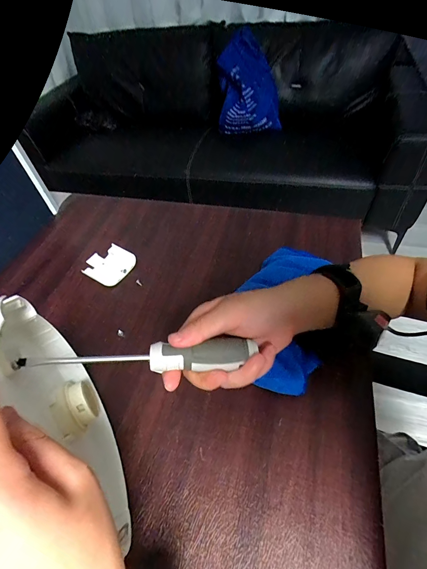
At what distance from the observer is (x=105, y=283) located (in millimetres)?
481

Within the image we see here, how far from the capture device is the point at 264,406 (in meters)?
0.343

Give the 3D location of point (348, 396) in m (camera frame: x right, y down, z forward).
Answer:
(0.154, 0.128, 0.342)

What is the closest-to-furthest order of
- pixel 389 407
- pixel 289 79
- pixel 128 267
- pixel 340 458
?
pixel 340 458 < pixel 128 267 < pixel 389 407 < pixel 289 79

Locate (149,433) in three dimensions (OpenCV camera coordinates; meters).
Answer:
(-0.072, 0.167, 0.335)

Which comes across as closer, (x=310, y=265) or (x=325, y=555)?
(x=325, y=555)

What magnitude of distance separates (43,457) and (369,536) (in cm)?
28.7

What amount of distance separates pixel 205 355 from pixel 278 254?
0.258 metres

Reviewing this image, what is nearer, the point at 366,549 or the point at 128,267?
the point at 366,549

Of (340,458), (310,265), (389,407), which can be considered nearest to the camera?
(340,458)

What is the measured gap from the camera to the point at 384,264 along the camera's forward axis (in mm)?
379

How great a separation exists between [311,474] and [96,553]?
0.776 feet

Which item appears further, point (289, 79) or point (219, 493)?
point (289, 79)

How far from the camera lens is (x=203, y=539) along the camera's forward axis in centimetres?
27.3

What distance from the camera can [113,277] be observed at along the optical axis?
0.486m

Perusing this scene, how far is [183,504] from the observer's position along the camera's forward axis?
291 mm

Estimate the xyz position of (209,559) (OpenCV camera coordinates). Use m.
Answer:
(-0.004, 0.243, 0.265)

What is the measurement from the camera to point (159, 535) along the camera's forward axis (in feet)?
0.908

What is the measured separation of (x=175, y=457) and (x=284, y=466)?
114 millimetres

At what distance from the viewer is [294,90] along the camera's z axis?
143.6cm

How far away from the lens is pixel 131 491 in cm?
30.1

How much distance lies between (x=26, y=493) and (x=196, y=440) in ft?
0.753

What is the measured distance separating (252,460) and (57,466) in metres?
0.220
